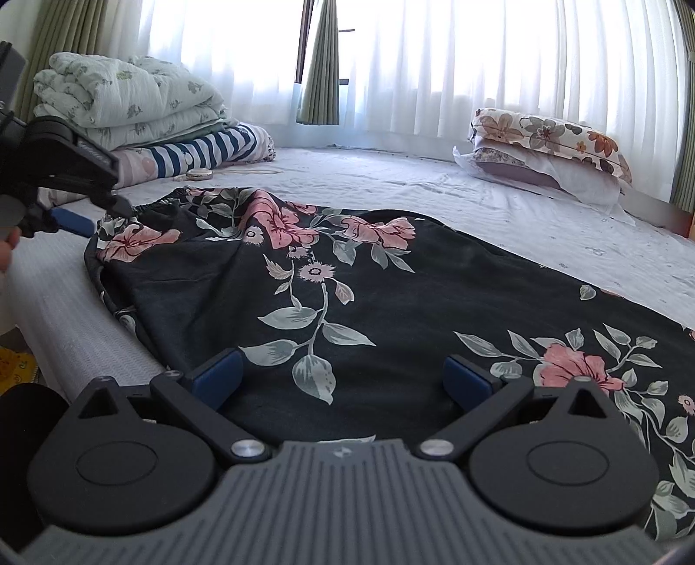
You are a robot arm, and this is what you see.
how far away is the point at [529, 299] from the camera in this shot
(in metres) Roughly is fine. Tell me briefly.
0.2 m, roughly.
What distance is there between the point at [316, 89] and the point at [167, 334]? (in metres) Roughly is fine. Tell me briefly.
roughly 1.8 m
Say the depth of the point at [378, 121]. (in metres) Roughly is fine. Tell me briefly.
That's 1.7 m.
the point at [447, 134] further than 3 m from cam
no
